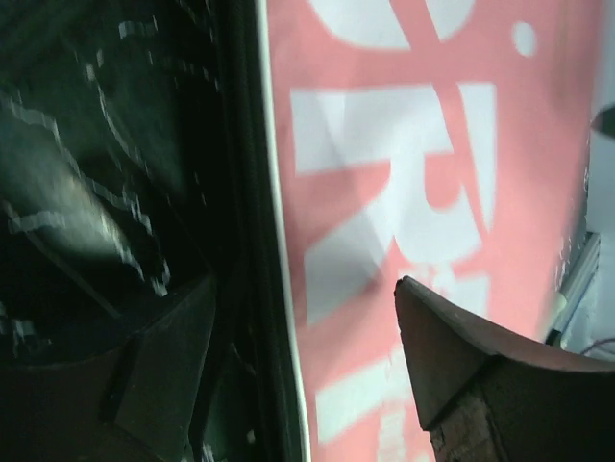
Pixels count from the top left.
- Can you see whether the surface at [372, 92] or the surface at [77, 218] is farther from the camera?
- the surface at [372, 92]
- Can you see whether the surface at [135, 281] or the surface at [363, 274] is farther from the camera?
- the surface at [363, 274]
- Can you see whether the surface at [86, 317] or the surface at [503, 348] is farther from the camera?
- the surface at [86, 317]
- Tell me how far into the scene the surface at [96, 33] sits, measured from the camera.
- 0.112 m
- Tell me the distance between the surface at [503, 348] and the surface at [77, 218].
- 0.125 m
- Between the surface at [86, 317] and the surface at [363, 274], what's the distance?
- 0.105 m
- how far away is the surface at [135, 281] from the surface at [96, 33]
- 0.081 m
